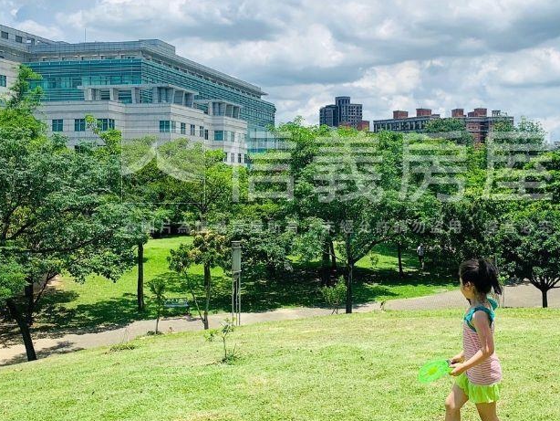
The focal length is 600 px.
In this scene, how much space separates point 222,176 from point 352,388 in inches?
800

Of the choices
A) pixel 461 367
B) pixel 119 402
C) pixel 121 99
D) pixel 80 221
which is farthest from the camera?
pixel 121 99

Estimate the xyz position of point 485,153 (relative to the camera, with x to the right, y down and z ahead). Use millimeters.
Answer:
(15003, -4115, 42325)

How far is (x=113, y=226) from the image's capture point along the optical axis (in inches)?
792

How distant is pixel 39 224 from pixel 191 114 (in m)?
39.5

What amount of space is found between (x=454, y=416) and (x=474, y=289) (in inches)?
49.9

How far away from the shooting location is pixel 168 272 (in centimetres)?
3280

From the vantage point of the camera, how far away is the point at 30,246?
785 inches

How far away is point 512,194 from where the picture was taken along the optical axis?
1170 inches

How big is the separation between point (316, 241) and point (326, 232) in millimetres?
657

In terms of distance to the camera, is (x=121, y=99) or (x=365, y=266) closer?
(x=365, y=266)

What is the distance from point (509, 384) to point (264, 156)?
22.2 meters

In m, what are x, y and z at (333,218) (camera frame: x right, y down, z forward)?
(2.27, 0.34, 25.07)

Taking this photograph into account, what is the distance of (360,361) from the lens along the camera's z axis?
380 inches

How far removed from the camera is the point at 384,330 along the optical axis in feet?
44.3

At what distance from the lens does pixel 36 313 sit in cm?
2638

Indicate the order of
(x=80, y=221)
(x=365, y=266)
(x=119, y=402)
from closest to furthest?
(x=119, y=402)
(x=80, y=221)
(x=365, y=266)

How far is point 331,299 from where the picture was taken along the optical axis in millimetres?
24961

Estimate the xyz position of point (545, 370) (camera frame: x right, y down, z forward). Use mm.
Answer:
(3869, 2324, 8481)

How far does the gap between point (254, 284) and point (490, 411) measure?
90.1 ft

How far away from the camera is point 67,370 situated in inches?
453

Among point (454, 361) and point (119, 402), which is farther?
point (119, 402)

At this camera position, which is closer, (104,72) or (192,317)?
(192,317)
